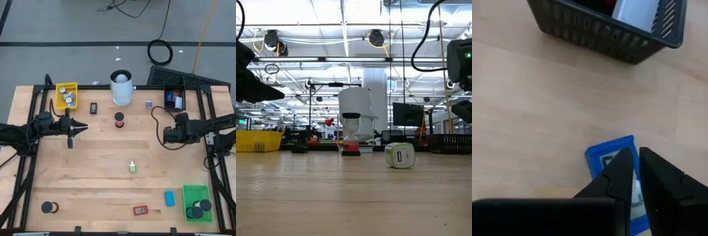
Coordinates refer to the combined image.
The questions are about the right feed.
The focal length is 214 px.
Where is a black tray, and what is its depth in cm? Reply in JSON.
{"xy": [599, 29], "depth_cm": 16.2}
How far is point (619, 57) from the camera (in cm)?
19.5
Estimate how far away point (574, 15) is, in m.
0.15
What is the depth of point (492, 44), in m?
0.17
